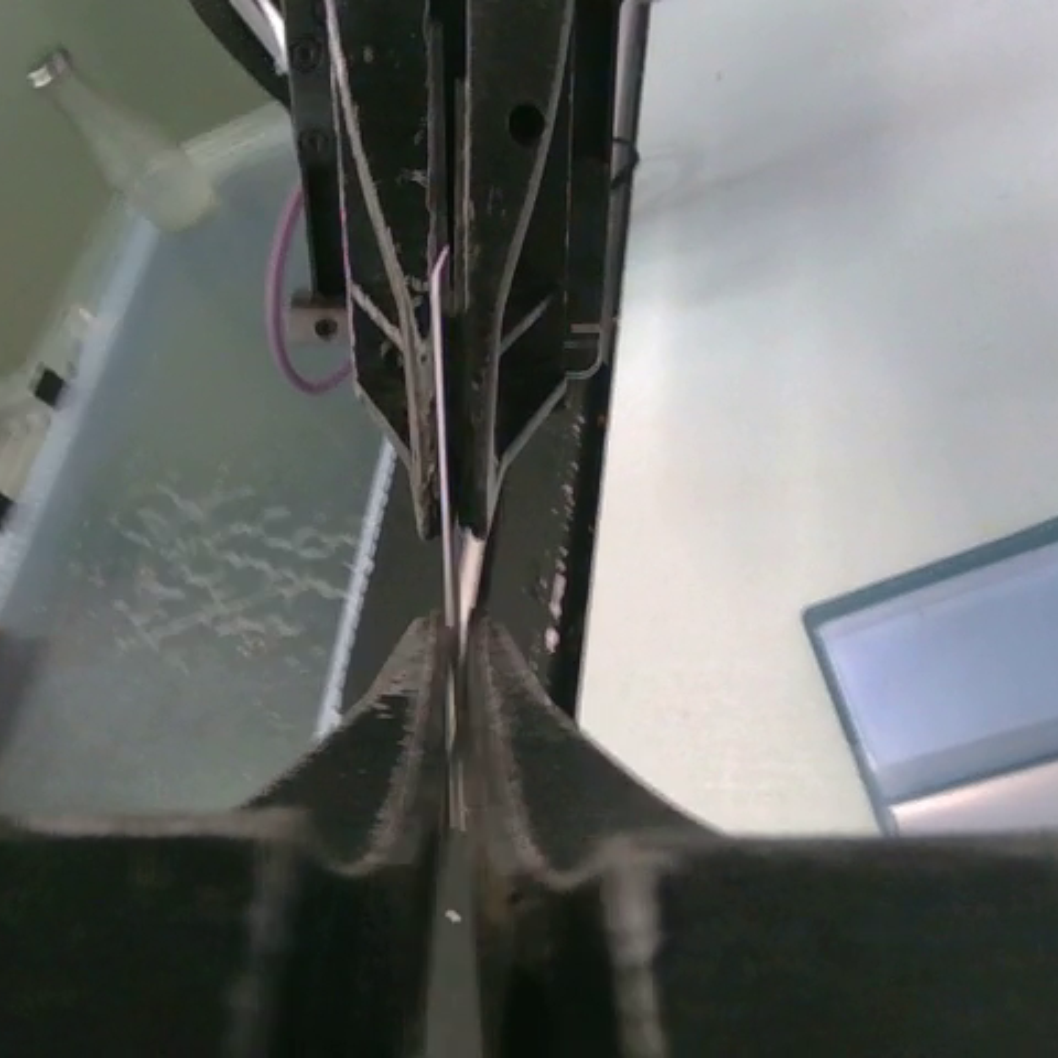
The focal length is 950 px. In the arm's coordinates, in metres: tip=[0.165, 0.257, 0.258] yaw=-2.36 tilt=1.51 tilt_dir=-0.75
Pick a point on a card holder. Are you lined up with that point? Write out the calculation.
Card holder: pixel (1045, 688)
Spot straight below the gripper: (802, 935)
Offset right in the image: about 0.097 m
Offset up in the image: about 0.065 m
Image right, in the arm's axes = (cos(yaw), sin(yaw)) = (cos(-2.36), sin(-2.36)) = (-0.710, -0.704)
Image up, in the arm's axes = (-sin(yaw), cos(yaw)) = (0.704, -0.710)
Move = offset right * image right + offset up * image up = 0.097 * (-0.710, -0.704) + 0.065 * (0.704, -0.710) = (-0.023, -0.114) m
Target = tip + move = (0.165, 0.257) + (-0.023, -0.114) = (0.142, 0.143) m
Length of the move = sqrt((-0.023)^2 + (-0.114)^2) = 0.116 m
Lined up (within 0.02 m)? 0.116 >= 0.02, so no
